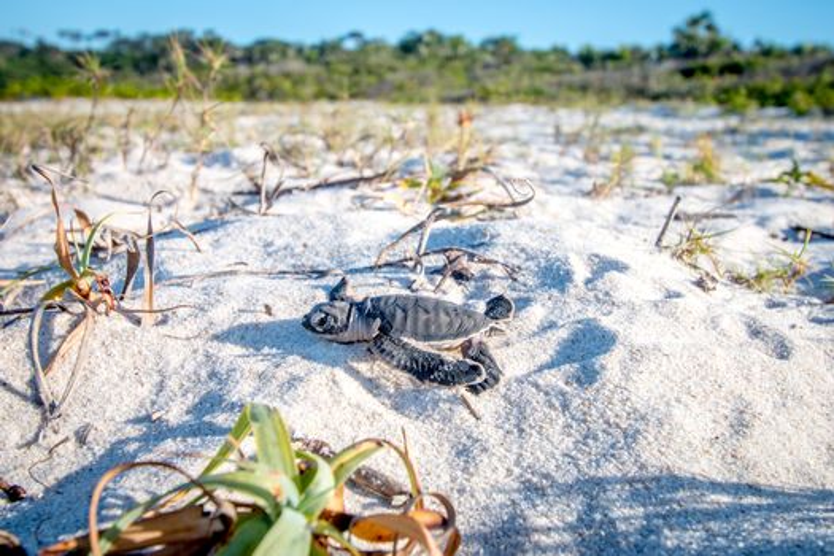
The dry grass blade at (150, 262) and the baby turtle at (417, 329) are one hundred sixteen millimetres apart.
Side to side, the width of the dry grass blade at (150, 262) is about three millimetres.
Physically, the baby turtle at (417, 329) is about seventy-five millimetres in length.
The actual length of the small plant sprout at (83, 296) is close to eighty-three millimetres.
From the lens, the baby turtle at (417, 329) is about two hundred eighty-eight millimetres away.
